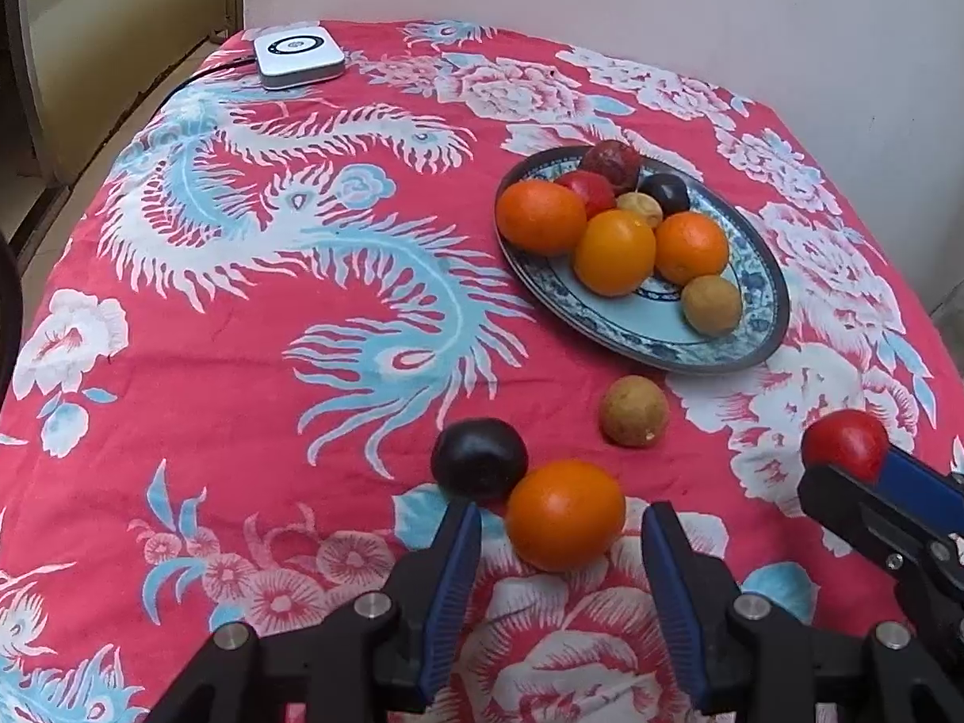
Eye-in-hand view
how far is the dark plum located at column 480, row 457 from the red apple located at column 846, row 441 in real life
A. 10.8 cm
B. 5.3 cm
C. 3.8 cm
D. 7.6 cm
A
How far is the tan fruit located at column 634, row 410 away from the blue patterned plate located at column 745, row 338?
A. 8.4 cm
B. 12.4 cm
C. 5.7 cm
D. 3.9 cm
A
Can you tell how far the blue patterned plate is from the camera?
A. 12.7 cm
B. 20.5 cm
B
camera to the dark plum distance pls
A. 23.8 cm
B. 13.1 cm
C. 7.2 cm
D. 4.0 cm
B
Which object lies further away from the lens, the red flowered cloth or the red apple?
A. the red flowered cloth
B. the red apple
A
